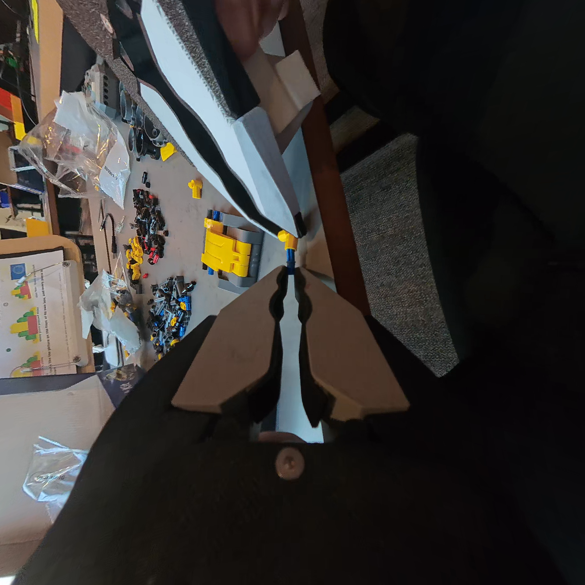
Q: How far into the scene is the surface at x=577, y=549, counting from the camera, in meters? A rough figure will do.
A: about 0.15 m
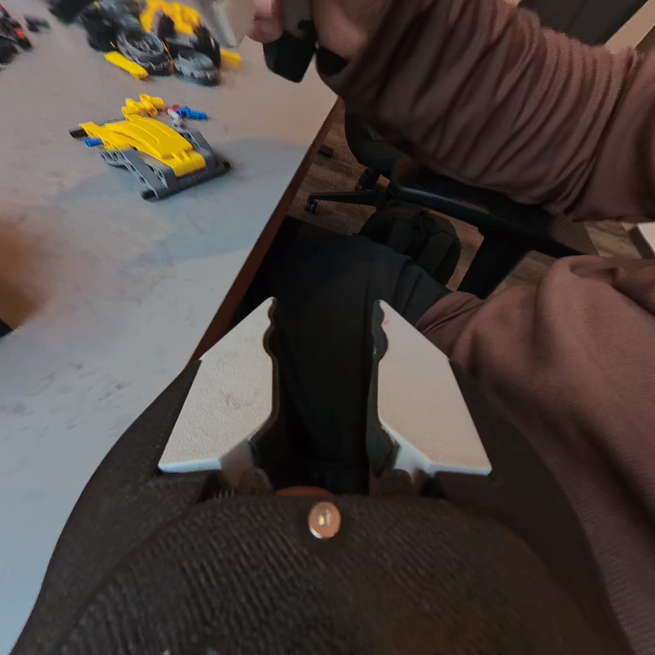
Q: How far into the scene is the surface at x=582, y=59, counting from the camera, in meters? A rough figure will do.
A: about 0.21 m
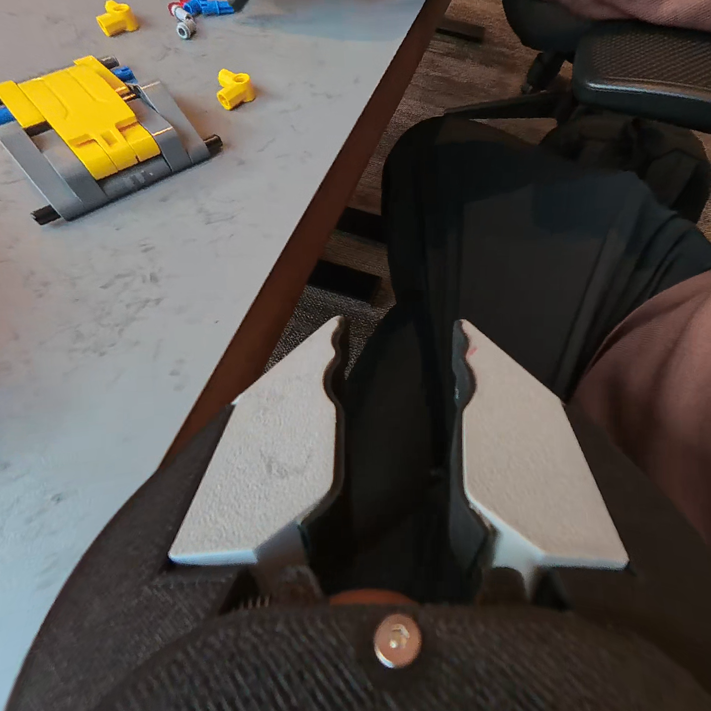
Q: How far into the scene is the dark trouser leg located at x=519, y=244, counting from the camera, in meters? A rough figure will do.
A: about 0.26 m
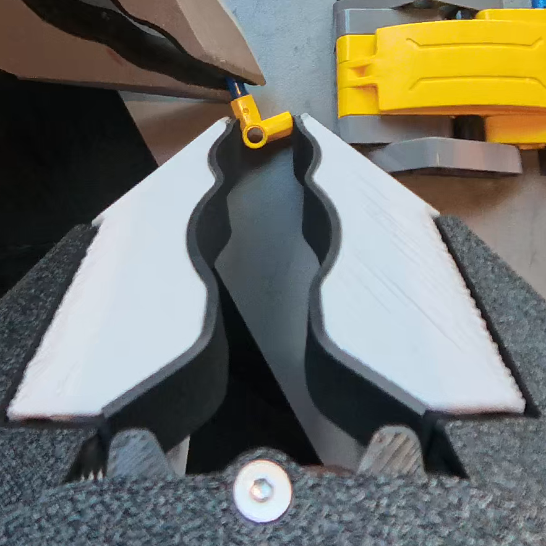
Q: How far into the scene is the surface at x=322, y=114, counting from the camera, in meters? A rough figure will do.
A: about 0.15 m
